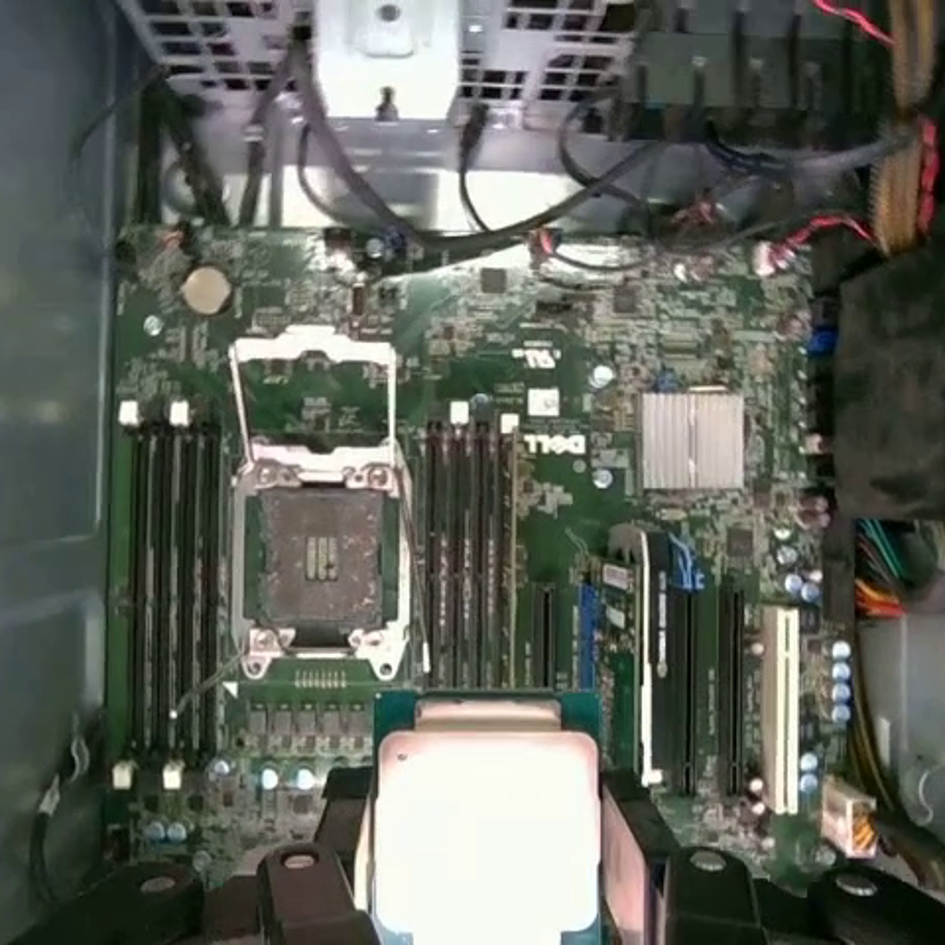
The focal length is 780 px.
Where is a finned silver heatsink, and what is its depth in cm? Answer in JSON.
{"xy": [692, 432], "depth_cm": 33.4}
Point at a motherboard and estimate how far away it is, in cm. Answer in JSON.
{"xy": [512, 467], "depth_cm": 33.6}
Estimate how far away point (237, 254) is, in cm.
33.8
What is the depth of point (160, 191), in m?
0.35
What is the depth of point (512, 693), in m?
0.16
